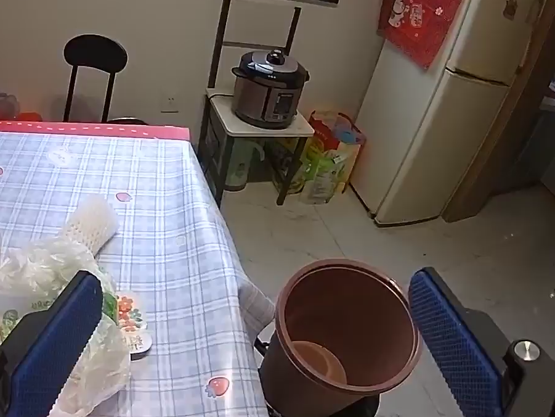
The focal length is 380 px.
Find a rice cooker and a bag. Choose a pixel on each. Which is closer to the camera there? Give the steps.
Rice cooker: at (270, 87), depth ≈ 140.3 cm
Bag: at (37, 269), depth ≈ 37.1 cm
Compare the depths: 37.1 < 140.3
Closer: bag
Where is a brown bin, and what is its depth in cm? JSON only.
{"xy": [342, 332], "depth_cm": 69.9}
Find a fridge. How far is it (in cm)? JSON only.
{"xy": [445, 99], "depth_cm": 141.1}
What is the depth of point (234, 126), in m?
1.50
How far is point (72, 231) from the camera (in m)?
0.49
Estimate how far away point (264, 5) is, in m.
1.59
